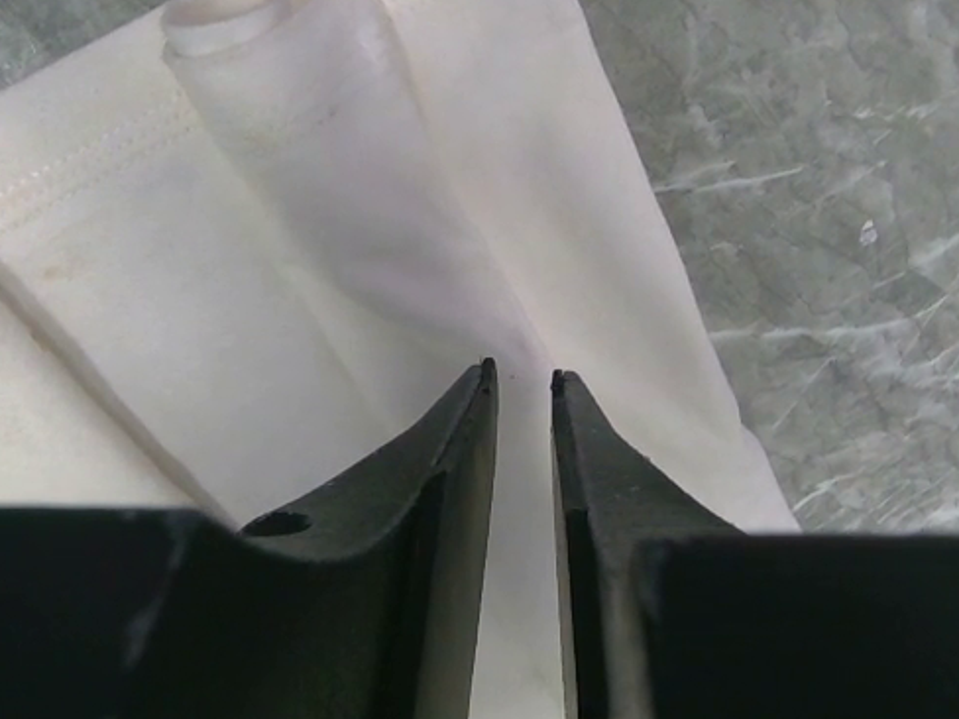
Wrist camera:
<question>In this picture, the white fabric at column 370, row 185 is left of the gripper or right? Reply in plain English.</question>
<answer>left</answer>
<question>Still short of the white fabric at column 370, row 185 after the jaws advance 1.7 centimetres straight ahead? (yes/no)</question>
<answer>Yes</answer>
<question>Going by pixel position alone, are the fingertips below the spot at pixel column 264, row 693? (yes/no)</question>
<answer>No</answer>
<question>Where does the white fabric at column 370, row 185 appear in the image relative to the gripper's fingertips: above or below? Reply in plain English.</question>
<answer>The white fabric at column 370, row 185 appears above the gripper's fingertips in the image.</answer>
